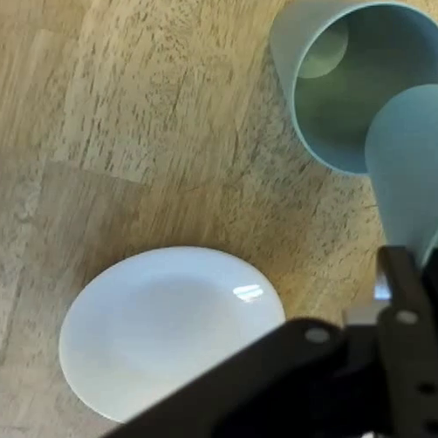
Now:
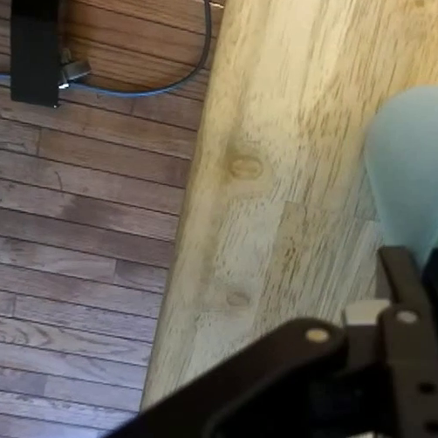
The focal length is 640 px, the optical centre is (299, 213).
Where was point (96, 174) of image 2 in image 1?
out of view
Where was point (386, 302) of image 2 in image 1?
on the gripper
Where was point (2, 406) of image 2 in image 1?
out of view
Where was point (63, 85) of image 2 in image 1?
out of view
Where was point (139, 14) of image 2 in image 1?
out of view
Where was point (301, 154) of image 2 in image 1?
out of view
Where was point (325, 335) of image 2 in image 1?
on the gripper
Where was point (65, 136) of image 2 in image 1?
out of view
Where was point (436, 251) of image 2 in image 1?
on the gripper
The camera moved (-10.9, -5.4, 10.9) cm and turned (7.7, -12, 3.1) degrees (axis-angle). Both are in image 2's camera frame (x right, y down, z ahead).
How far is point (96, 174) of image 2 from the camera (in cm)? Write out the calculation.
Match in image 1: out of view, so can't triangulate
Depth by eye ≈ 122.0 cm
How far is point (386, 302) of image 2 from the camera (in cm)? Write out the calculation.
Match in image 1: it moves with the camera, so can't triangulate
Depth by eye ≈ 14.3 cm
